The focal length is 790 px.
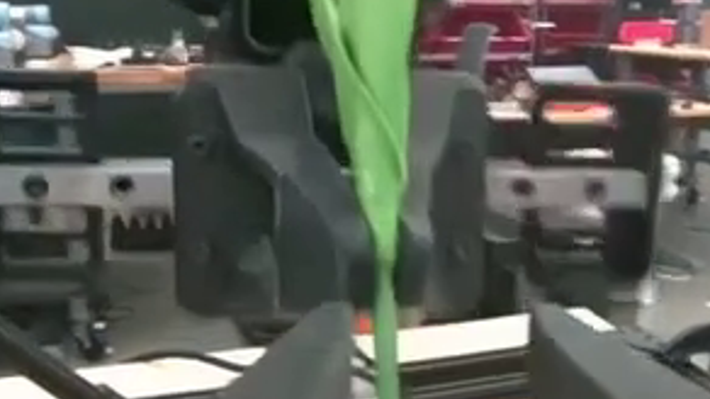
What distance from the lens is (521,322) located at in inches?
34.02

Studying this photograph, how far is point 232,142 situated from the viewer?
0.571ft

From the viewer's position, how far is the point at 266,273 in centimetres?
17.9

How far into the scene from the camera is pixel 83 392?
609mm

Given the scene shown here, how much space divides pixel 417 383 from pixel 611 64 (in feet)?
12.426

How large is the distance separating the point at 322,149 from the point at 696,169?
4.740 metres

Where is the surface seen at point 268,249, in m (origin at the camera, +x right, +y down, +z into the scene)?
(-0.019, 0.011, 0.179)

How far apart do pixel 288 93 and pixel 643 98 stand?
10.2cm

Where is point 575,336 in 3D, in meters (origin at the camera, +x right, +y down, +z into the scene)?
(0.026, 0.016, 0.091)

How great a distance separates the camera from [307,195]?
14.5cm

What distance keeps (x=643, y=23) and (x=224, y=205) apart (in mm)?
4431

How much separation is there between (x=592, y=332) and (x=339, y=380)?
3.3 centimetres

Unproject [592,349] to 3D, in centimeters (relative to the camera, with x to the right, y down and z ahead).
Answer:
(2.7, 1.7, 8.9)

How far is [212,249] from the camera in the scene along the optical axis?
183 mm

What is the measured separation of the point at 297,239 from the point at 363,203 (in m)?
0.018

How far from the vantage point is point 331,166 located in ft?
0.509

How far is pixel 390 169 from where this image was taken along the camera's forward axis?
13.6cm

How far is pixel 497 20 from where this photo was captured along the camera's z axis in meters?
4.188
